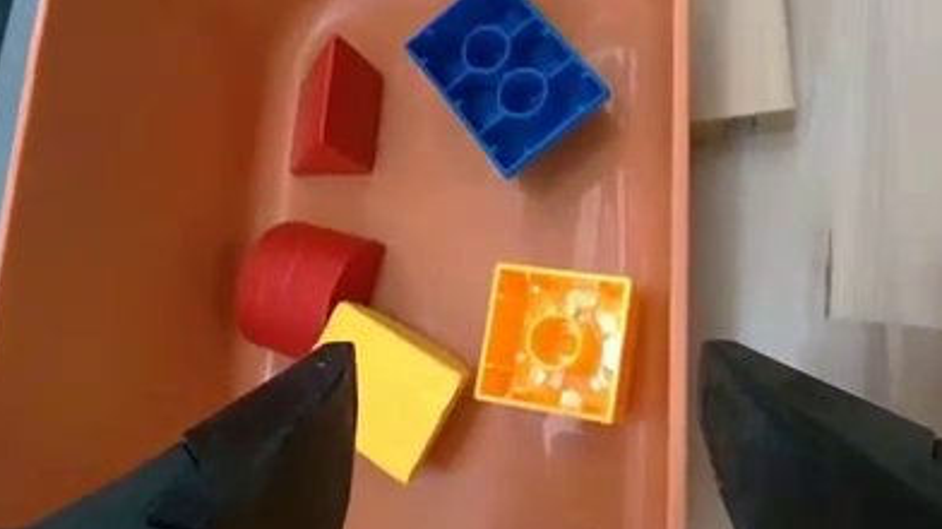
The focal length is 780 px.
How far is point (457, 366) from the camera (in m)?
0.19
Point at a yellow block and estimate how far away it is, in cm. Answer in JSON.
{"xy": [395, 385], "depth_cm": 18.6}
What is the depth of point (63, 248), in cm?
17.8
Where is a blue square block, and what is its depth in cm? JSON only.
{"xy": [505, 70], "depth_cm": 19.5}
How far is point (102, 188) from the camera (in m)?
0.19
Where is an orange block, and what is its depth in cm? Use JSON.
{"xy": [556, 340], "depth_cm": 17.6}
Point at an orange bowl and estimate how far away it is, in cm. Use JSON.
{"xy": [135, 92], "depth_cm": 19.8}
